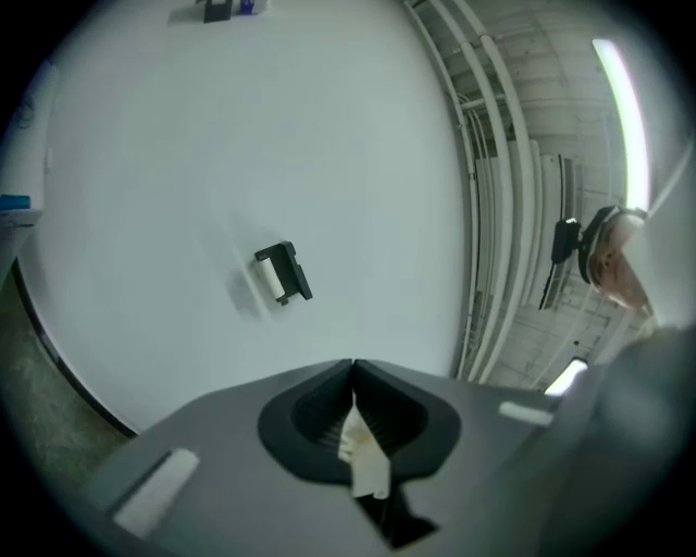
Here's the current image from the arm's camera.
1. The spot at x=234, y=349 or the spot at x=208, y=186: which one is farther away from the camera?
spot at x=234, y=349
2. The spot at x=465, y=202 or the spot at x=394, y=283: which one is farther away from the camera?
spot at x=465, y=202
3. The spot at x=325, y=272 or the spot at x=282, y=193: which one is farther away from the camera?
spot at x=325, y=272
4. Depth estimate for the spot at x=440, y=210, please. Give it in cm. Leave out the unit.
84.2
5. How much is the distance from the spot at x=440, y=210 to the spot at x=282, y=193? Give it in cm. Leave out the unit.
84.8
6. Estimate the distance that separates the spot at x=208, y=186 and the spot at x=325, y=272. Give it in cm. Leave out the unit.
42.7
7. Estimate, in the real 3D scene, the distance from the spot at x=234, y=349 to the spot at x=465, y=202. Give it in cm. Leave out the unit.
158.1
